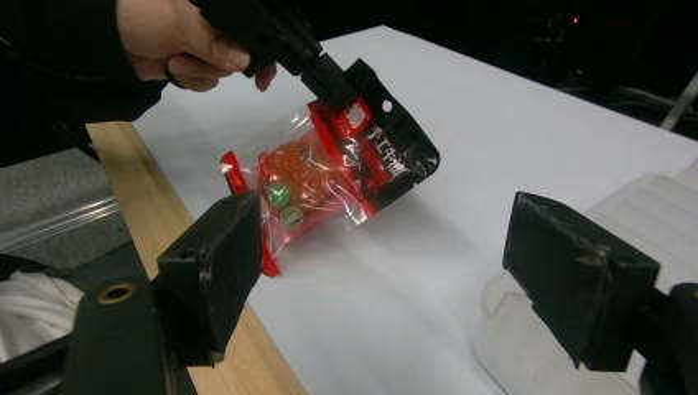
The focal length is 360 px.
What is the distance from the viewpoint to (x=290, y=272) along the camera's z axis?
27.6 cm

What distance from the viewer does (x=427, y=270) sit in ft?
0.910

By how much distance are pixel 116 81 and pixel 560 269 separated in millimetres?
321

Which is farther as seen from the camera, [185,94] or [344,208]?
[185,94]

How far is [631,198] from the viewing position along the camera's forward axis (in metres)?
0.249

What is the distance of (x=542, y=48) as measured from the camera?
1.663 metres

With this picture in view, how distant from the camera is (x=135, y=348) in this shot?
0.051 metres

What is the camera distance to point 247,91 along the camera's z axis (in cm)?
50.3

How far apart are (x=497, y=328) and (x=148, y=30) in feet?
0.934

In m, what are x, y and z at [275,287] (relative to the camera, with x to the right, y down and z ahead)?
(-0.054, 0.067, 0.266)

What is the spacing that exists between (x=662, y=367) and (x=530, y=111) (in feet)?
1.522

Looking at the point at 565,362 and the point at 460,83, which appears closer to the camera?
the point at 565,362

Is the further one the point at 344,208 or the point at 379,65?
the point at 379,65

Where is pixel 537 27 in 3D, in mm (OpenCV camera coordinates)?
(872, -784, 1638)

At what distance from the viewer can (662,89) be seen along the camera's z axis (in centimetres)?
176.6

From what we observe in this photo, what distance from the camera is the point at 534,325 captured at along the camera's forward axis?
160 millimetres

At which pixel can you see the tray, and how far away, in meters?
(651, 204), 0.242 meters

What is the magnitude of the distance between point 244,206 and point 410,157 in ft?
0.559
